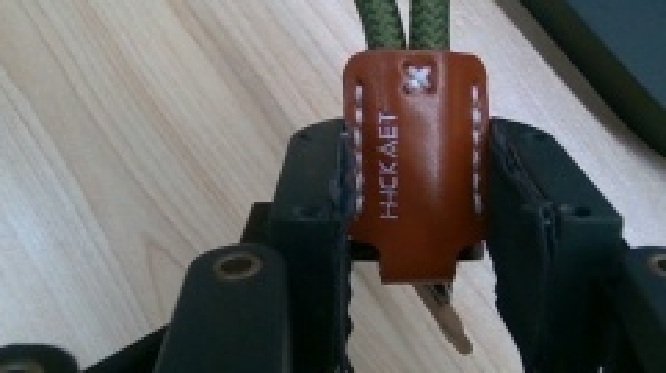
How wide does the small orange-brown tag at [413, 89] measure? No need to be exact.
My estimate is 2 centimeters.

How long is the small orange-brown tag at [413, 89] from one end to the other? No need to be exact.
Estimated 4 centimeters.

